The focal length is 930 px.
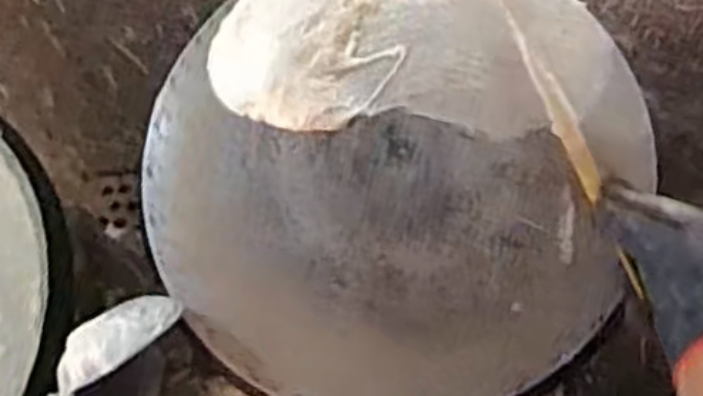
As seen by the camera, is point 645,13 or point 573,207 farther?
point 645,13

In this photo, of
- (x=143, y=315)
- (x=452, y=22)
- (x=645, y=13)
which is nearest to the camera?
(x=143, y=315)

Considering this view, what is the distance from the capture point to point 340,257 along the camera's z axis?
27.30 inches

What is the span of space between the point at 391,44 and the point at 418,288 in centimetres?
19.7

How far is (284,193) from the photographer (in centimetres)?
71.3

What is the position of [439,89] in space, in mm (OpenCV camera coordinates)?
(70, -85, 724)

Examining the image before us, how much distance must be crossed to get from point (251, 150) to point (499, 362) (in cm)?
24.6

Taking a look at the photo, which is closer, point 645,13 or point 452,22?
point 452,22

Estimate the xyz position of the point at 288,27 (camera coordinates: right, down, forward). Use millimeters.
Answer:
(-49, -135, 743)

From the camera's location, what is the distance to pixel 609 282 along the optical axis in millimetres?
675

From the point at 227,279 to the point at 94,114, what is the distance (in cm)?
79.9

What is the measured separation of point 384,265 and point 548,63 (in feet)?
0.66

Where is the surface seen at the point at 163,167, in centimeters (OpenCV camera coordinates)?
(-14.2, -2.4, 73.0)

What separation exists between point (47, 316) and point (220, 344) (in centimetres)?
12.6

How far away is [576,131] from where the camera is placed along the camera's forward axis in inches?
26.70

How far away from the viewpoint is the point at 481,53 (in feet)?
2.39

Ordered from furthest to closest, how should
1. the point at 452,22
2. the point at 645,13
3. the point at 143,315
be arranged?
the point at 645,13 → the point at 452,22 → the point at 143,315

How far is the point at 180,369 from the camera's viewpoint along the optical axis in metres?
1.10

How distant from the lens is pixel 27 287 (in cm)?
70.9

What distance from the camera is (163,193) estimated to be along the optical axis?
0.72m

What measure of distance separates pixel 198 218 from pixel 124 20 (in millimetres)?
549

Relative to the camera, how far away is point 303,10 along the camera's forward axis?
74.7 cm

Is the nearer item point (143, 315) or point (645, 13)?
point (143, 315)
